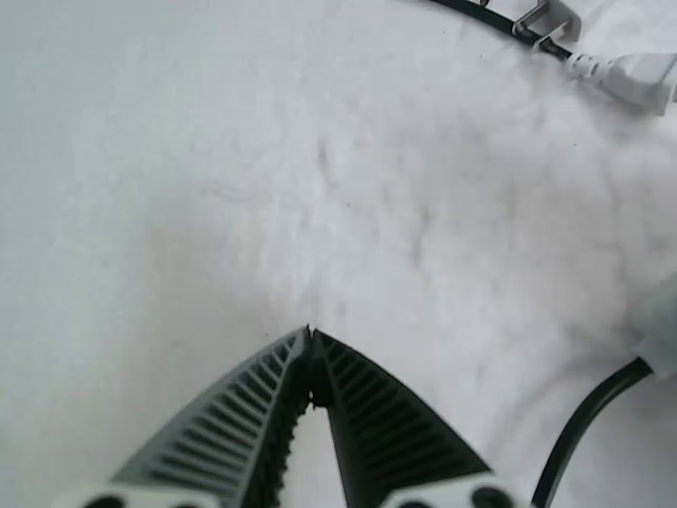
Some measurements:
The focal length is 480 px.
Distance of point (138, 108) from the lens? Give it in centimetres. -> around 21.0 centimetres
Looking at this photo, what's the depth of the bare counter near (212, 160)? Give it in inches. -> around 7.7 inches
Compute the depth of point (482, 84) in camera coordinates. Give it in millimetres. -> around 174 millimetres
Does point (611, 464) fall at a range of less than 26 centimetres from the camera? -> yes
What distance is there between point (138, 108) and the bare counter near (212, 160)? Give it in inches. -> around 1.8 inches
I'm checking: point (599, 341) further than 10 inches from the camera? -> no
